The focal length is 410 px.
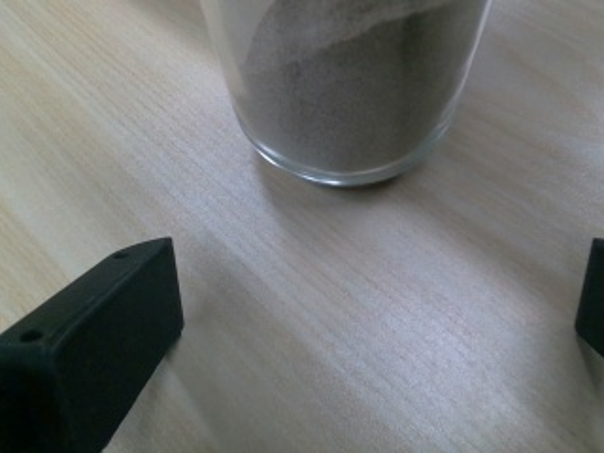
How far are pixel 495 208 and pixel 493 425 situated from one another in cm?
6.5

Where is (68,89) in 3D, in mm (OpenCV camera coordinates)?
(-88, -52, 164)

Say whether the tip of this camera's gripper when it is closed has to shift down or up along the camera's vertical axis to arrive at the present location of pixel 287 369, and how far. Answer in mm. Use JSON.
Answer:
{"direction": "down", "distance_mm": 33}

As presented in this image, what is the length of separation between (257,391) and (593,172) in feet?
0.42

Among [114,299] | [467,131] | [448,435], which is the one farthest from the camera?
[467,131]

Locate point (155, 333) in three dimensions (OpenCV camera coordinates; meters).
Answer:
(-0.028, 0.021, 0.082)

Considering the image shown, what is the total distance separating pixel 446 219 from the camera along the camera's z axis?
0.422 feet

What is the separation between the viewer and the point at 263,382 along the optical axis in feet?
0.37

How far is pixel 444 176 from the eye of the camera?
5.33 inches

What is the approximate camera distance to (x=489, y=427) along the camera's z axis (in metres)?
0.10

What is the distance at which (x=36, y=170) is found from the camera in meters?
0.15

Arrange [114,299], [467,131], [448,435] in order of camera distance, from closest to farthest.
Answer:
[114,299]
[448,435]
[467,131]

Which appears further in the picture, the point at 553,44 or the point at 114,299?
the point at 553,44

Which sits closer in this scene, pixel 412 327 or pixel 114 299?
pixel 114 299

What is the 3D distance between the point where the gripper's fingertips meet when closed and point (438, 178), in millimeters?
43

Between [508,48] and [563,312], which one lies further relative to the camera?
[508,48]

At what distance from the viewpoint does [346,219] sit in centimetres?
13.2

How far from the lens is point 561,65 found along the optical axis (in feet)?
0.49

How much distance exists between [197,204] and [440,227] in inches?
3.13

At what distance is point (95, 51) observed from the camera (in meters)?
0.17

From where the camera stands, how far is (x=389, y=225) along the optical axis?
12.9cm

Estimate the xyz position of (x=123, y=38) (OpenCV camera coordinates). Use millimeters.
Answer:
(-73, -78, 176)

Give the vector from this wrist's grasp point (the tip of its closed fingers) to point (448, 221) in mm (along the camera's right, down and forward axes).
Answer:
(27, -8, 17)

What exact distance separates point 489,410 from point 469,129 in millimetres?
93

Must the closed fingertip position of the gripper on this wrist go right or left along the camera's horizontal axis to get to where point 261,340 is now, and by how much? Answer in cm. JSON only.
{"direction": "left", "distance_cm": 3.1}

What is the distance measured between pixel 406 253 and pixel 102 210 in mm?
100

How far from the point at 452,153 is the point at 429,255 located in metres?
0.04
